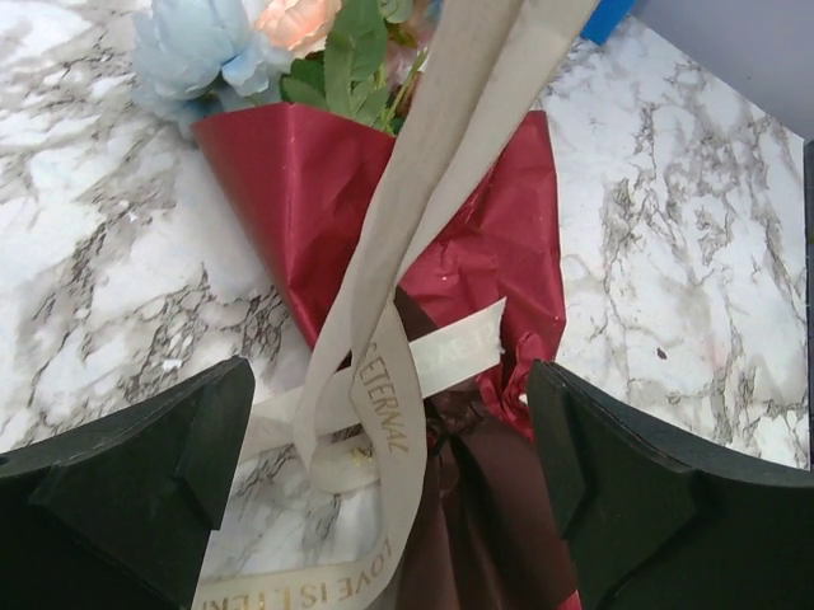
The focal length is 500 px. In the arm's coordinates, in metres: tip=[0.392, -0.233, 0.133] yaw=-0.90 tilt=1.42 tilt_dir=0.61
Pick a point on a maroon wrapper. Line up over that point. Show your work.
Maroon wrapper: pixel (298, 170)
Spot straight below the gripper: (323, 460)
Offset right in the picture ≈ -0.034 m
Offset up in the picture ≈ 0.106 m
Picture right, in the arm's axes = (cos(yaw), sin(yaw)) = (cos(-0.90), sin(-0.90)) = (0.622, -0.783)
Picture up, in the arm's axes = (-sin(yaw), cos(yaw)) = (0.783, 0.622)
Move = offset right × picture right + offset up × picture up = -0.034 × (0.622, -0.783) + 0.106 × (0.783, 0.622) = (0.062, 0.093) m
Goal = tip + move = (0.392, -0.233) + (0.062, 0.093) = (0.454, -0.140) m
Distance to move = √(0.062² + 0.093²) = 0.112 m
Lined up before moving (within 0.02 m)? 0.112 ≥ 0.02, so no
